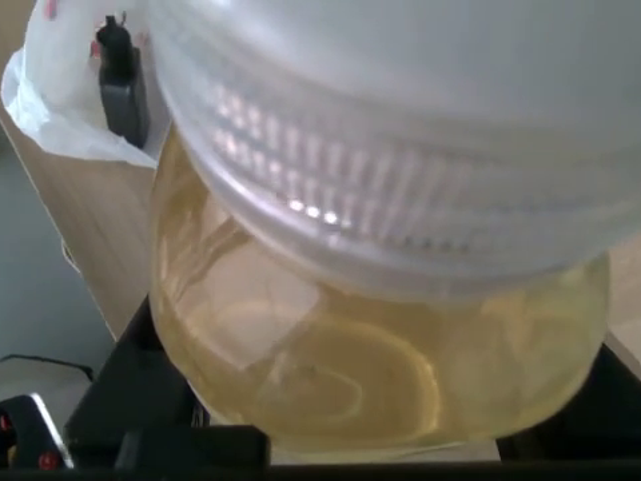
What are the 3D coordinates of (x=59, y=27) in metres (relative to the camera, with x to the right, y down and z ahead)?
(-0.279, -0.228, 0.447)

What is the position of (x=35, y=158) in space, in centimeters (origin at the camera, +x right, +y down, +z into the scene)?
(-32.1, -9.3, 47.1)

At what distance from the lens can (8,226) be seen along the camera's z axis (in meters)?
1.154

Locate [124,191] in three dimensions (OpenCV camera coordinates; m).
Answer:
(-0.221, -0.055, 0.482)

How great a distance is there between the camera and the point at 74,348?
1047mm

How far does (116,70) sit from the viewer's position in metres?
0.423

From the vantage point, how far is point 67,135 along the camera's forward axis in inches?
16.92

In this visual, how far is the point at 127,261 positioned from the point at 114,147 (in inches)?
4.70

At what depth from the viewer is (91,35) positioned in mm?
489

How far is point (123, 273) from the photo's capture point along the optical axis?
0.436 m

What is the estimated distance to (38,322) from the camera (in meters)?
1.053

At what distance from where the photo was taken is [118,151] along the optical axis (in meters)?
0.444

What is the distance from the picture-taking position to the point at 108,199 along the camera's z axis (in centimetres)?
47.2

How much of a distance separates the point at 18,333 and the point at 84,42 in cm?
85.1
